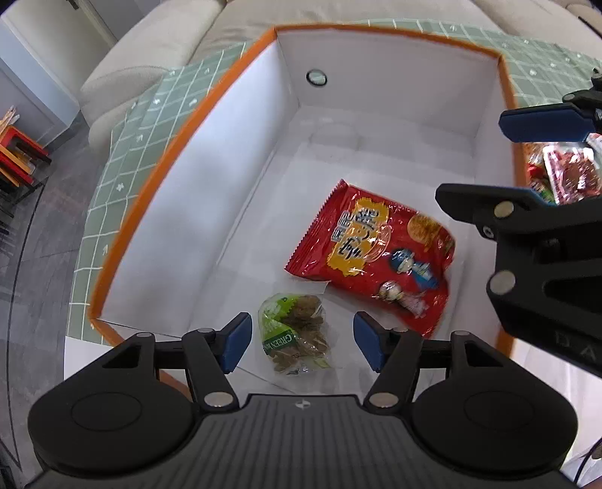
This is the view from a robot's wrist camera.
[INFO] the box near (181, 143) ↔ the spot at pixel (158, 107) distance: 341 mm
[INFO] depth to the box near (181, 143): 171 mm
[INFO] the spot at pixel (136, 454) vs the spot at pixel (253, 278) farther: the spot at pixel (253, 278)
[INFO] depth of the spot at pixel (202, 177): 203 mm
